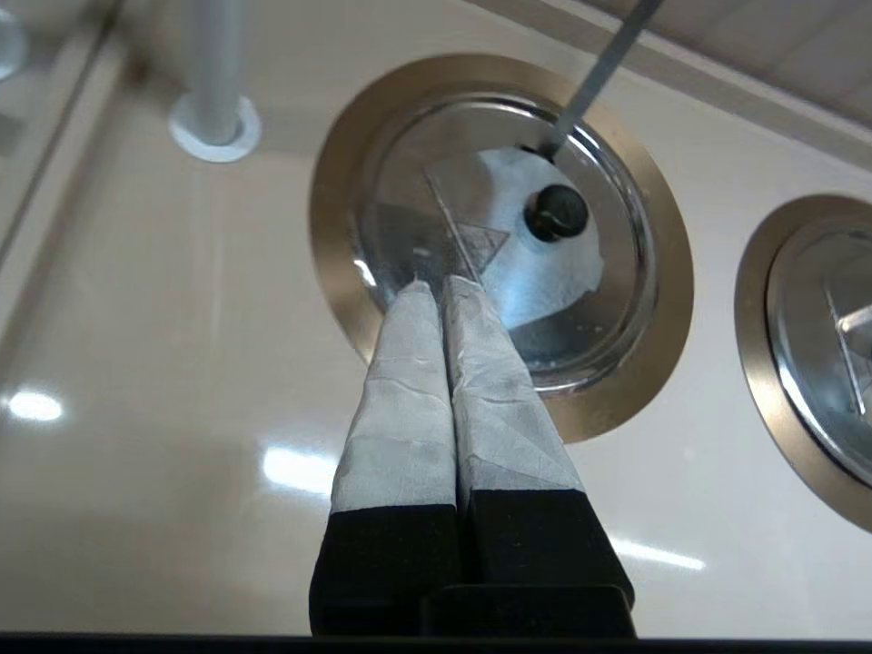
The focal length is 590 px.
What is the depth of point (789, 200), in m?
0.53
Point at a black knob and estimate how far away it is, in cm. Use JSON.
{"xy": [559, 214], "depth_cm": 41.8}
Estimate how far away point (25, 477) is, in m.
0.32
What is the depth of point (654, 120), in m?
0.52
